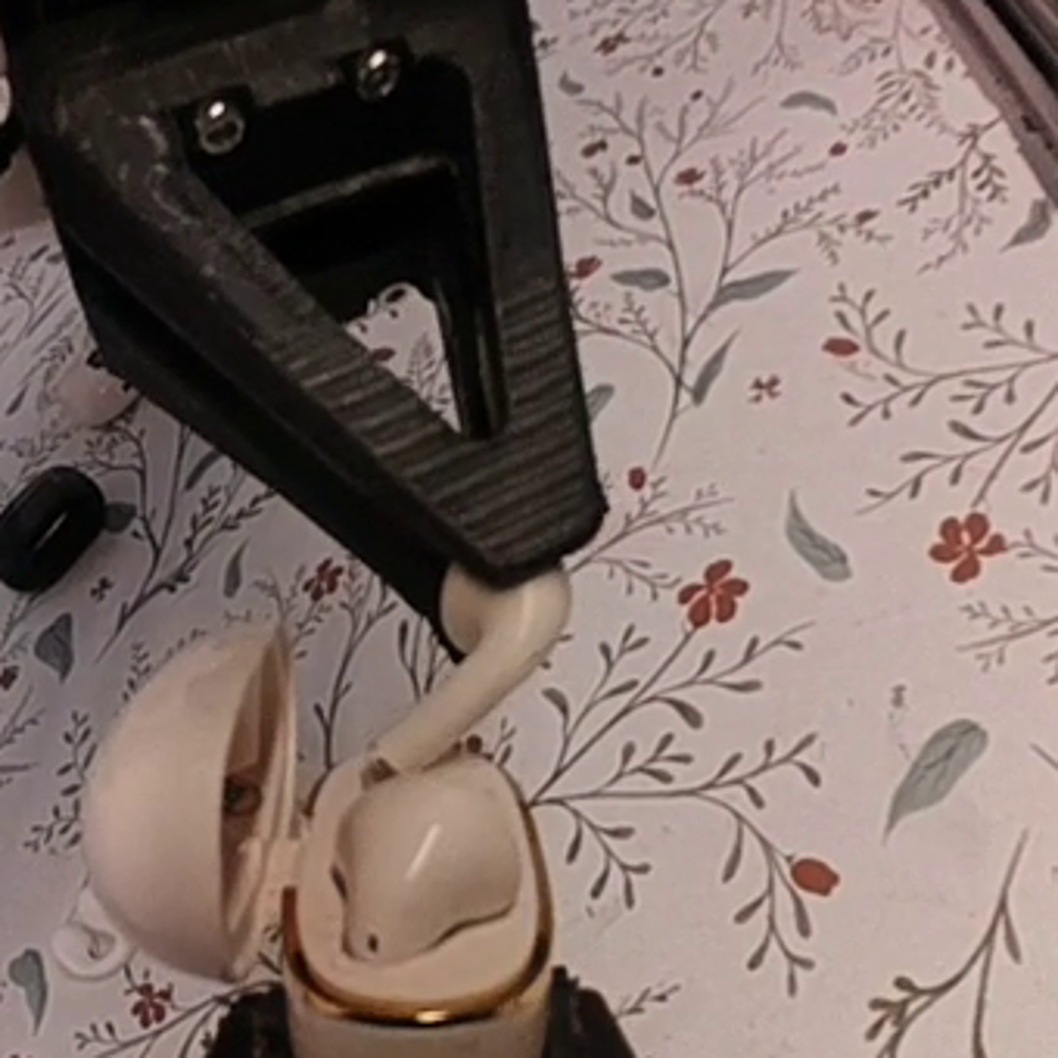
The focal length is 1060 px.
Input: Tell me the width of the earbud located at (427, 854) in the real world.
A. 29 mm
B. 14 mm
C. 57 mm
Output: B. 14 mm
Input: In three-dimensional space, how far apart are the lid located at (191, 776) and the charging case located at (206, 857)?
Output: 7 mm
